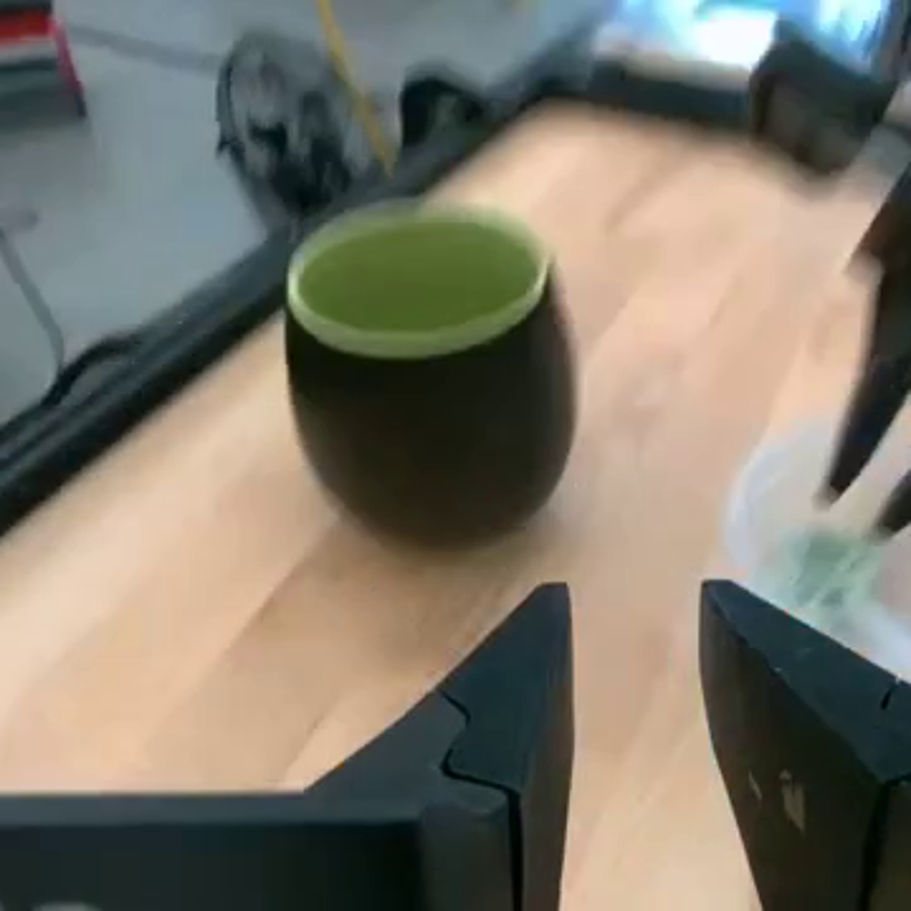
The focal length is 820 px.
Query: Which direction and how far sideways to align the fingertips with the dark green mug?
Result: Left by 0.05 m
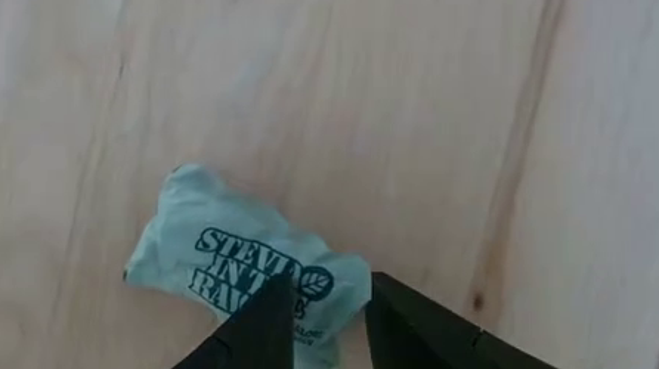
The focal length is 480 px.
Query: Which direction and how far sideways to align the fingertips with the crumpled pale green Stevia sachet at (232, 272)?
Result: Left by 0.02 m
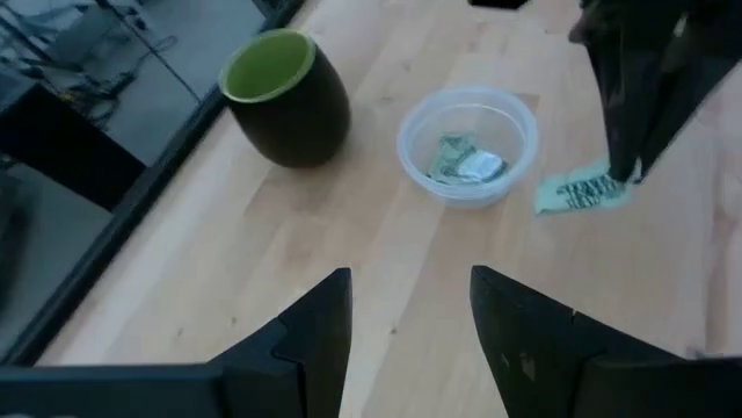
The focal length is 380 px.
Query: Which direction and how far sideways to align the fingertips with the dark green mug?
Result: Left by 0.08 m
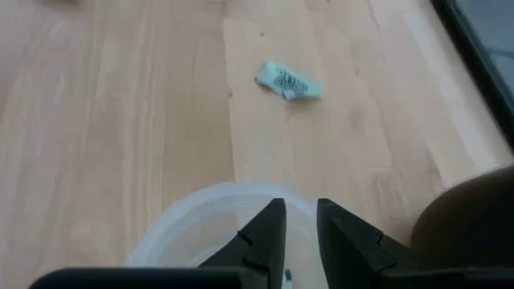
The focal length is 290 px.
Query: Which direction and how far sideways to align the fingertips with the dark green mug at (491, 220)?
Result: Right by 0.10 m
